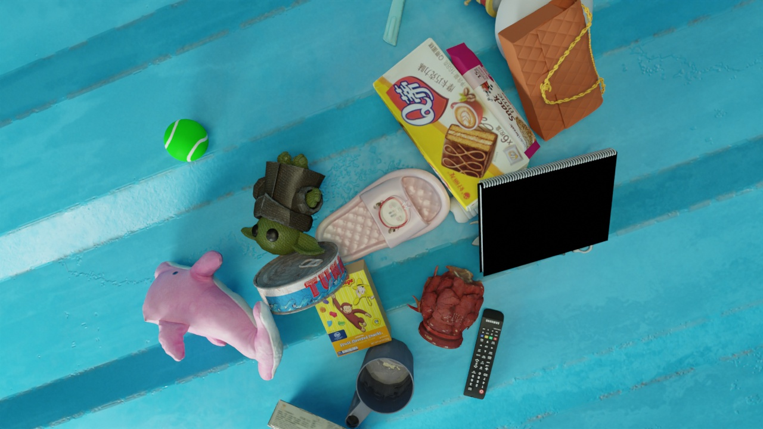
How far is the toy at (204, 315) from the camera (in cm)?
80.8
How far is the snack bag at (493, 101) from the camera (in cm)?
80.2
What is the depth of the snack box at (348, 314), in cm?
84.1
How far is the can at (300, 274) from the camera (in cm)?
79.3
